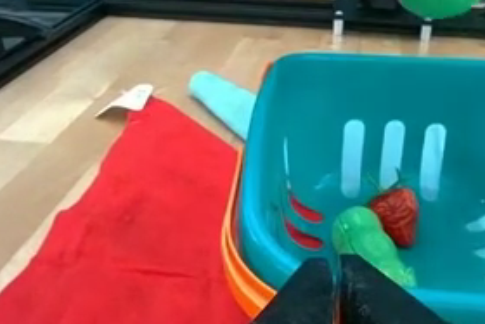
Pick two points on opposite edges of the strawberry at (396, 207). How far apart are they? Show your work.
Physical span ≈ 3.1 cm
Opposite edges: (386, 191), (415, 236)
Span in pixels = √((415 − 386)² + (236 − 191)²) = 54 px
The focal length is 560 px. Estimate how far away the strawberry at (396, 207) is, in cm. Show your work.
Depth = focal length × physical span / span in pixels = 560 × 3.1 / 54 = 32.1 cm
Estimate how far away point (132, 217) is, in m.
0.344
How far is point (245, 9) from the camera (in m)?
0.720
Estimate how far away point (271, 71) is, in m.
0.304
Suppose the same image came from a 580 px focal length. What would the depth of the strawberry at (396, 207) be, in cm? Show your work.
Depth = focal length × physical span / span in pixels = 580 × 3.1 / 54 = 33.3 cm
